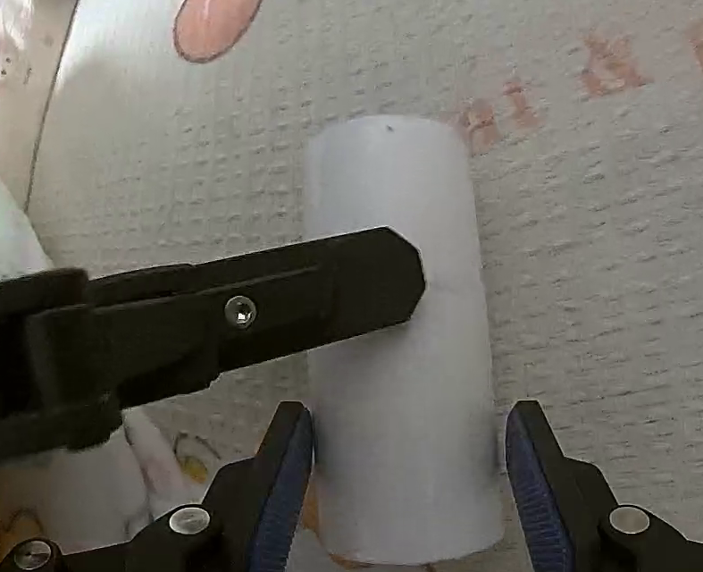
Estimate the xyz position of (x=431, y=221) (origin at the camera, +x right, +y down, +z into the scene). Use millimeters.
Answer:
(18, -15, 123)

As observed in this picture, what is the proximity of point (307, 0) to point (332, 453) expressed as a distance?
16.7cm

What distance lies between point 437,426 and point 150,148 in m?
0.18

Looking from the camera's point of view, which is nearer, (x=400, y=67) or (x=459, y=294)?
(x=459, y=294)

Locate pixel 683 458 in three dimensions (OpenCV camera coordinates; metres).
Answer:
(0.084, 0.045, 0.117)

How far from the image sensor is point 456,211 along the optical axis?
12.6cm

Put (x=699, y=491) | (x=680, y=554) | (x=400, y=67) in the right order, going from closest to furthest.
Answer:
(x=680, y=554) → (x=699, y=491) → (x=400, y=67)

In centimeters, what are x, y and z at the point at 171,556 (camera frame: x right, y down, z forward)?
(-2.6, 3.9, 6.9)

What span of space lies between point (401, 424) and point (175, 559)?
0.06 metres

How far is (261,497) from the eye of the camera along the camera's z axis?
0.09m

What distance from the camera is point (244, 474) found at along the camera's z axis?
0.09m

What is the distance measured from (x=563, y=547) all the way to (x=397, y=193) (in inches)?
3.20

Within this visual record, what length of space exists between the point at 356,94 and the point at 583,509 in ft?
0.48

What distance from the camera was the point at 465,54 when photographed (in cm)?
15.8

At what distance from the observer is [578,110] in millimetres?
139

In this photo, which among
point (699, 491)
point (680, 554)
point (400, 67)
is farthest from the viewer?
point (400, 67)

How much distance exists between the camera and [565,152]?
0.14m

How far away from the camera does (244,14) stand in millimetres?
207

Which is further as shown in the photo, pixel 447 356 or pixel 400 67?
pixel 400 67

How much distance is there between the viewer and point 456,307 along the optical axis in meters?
0.12

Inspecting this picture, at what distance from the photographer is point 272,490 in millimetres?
90

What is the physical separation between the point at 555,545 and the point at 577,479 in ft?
0.05
